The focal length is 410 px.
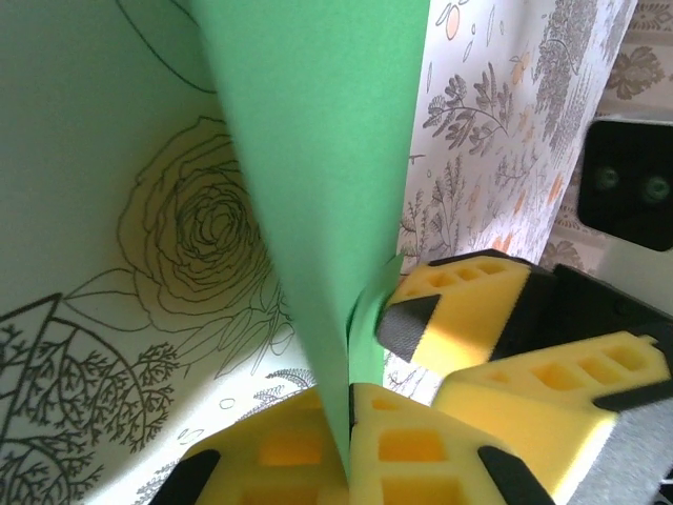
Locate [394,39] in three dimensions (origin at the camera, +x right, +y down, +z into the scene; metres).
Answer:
(0.013, -0.051, 0.098)

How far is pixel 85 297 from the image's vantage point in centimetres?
6.0

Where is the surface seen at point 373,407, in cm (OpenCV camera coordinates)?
(0.6, 2.9, 7.8)

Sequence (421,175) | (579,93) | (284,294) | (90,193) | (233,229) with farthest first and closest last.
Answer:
(579,93)
(421,175)
(284,294)
(233,229)
(90,193)

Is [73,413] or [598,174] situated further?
[598,174]

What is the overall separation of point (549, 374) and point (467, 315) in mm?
48

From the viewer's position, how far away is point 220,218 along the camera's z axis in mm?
76

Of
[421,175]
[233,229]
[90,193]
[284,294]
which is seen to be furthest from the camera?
[421,175]

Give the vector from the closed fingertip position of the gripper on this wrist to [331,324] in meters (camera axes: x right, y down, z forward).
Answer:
(-0.004, -0.016, 0.013)

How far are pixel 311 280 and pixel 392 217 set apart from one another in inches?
1.65

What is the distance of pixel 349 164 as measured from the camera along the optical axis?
0.098 m

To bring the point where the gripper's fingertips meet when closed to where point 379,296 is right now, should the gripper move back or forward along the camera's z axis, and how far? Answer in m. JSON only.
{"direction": "forward", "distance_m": 0.045}

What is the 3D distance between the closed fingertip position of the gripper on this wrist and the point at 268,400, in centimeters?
3.0

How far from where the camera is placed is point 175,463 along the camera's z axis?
0.090 metres

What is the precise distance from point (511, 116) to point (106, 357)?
8.44 inches

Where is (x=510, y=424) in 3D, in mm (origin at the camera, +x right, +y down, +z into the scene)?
(41, 41, 98)

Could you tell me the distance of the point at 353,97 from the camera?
0.300 ft

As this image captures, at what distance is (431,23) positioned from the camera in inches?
4.52

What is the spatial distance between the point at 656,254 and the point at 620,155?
0.123 feet

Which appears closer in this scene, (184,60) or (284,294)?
(184,60)

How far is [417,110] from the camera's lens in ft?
0.413

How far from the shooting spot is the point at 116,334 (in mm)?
67

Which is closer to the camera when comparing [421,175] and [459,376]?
[459,376]

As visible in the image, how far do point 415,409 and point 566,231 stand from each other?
653 mm

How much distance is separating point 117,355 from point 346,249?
5.8 cm

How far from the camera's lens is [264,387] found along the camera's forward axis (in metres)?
0.109

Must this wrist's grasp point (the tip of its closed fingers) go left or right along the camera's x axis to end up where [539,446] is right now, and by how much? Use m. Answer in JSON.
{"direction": "right", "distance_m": 0.045}
